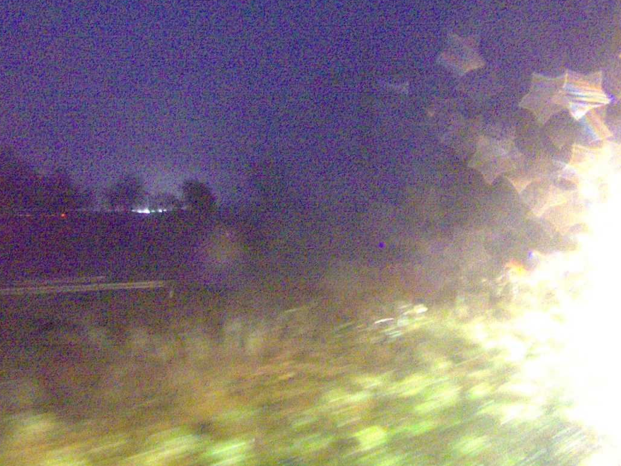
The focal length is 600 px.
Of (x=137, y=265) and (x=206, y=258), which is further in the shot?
(x=206, y=258)

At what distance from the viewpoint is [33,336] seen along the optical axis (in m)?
27.6

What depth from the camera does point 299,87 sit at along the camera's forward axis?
7.98ft

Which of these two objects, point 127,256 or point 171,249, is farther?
point 171,249

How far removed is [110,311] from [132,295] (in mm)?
1685

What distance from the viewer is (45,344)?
2842 cm

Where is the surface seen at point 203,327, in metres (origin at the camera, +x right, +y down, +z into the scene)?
(-3.07, 2.59, 16.91)

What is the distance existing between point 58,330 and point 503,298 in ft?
97.0

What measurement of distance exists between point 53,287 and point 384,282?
1892 cm

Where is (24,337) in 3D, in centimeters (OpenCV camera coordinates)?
(-1337, 469, 2722)

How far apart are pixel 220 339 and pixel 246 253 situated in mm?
54161

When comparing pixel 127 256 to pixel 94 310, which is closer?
pixel 94 310

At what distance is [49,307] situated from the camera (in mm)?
28977

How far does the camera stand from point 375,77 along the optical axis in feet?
7.79

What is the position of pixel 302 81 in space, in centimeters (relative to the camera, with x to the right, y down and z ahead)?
(-3, -58, 237)

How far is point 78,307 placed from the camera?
2926 cm

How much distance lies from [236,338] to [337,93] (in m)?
13.5

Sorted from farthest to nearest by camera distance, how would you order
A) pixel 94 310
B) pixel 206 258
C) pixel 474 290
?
pixel 206 258, pixel 94 310, pixel 474 290

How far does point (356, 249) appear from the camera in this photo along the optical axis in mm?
74264

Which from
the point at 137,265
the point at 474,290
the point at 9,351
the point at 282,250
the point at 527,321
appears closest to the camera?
the point at 527,321

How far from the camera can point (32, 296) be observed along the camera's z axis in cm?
2948

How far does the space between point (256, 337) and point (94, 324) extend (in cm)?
1717

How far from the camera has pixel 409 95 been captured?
2.26 metres
